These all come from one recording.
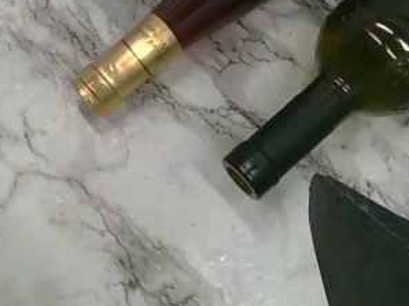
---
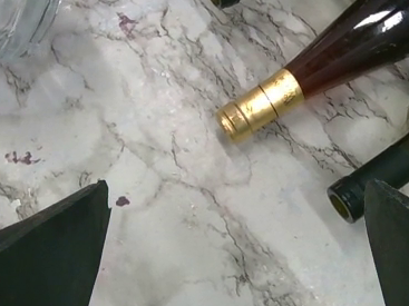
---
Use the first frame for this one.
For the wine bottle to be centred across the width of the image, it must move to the left.
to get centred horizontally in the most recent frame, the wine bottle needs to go left.
